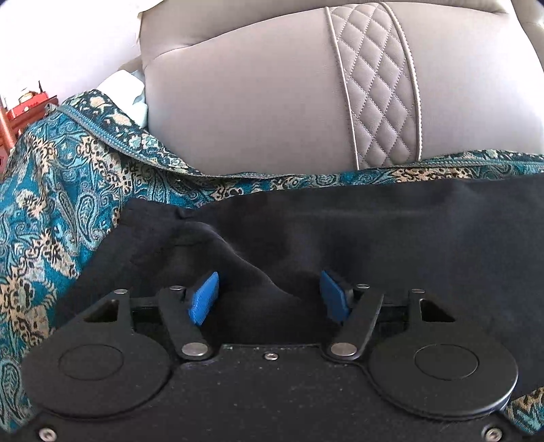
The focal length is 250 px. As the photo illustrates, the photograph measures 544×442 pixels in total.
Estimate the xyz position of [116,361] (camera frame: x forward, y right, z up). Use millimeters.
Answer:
(49, -40, -38)

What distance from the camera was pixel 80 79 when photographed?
2.110 feet

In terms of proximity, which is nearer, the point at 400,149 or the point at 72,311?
the point at 72,311

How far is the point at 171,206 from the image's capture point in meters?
0.287

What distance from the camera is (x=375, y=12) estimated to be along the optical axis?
0.726ft

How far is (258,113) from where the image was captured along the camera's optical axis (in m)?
0.303

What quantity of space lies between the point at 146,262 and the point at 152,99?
292mm

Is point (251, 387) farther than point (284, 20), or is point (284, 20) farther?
point (284, 20)

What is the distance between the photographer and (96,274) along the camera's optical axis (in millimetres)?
203

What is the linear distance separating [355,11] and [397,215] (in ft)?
0.869

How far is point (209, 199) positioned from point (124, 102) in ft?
0.707

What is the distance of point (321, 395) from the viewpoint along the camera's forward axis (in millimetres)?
45

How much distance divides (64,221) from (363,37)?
0.400 m

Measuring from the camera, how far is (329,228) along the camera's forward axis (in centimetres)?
18.9

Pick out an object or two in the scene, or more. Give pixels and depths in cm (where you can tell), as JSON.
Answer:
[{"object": "white-blue cloth", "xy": [129, 92], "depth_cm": 34.5}, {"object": "teal paisley throw", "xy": [51, 190]}]

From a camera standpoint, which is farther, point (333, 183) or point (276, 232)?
point (333, 183)

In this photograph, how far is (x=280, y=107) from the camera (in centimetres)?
29.2

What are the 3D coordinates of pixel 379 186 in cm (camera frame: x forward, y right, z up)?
(22.5, 10.4, 2.8)
